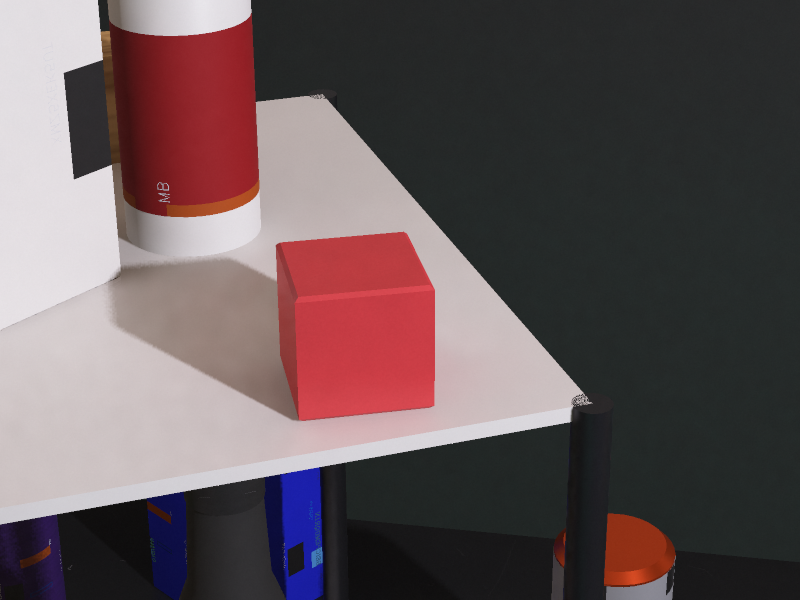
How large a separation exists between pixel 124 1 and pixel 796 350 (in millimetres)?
811

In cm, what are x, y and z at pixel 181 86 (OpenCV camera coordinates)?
(-7.3, -7.1, 58.3)

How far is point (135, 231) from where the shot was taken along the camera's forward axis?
616 mm

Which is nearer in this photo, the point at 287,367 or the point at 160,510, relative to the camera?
the point at 287,367

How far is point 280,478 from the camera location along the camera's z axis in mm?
904

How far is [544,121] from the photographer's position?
4.059ft

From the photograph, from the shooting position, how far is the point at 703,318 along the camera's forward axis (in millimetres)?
1282

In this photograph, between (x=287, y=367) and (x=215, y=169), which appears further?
(x=215, y=169)

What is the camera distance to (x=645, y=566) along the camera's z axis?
2.465 ft

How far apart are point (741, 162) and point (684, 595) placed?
38.0 centimetres

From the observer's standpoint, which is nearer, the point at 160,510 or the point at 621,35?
the point at 160,510

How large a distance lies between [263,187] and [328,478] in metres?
0.216

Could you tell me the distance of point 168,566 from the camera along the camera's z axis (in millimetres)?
948

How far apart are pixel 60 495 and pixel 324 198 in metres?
0.213

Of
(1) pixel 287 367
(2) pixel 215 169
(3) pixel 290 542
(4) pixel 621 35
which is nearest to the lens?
(1) pixel 287 367

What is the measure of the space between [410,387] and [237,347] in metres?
0.068

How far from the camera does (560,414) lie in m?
0.515

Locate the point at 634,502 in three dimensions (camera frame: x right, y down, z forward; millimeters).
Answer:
(182, 157, 1362)

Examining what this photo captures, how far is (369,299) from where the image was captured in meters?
0.494

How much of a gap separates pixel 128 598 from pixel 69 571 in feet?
0.146

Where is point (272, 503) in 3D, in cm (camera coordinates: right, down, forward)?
(-6.6, 10.5, 90.6)

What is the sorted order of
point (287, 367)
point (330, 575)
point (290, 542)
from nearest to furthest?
1. point (287, 367)
2. point (330, 575)
3. point (290, 542)

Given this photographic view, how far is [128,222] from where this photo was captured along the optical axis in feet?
2.033
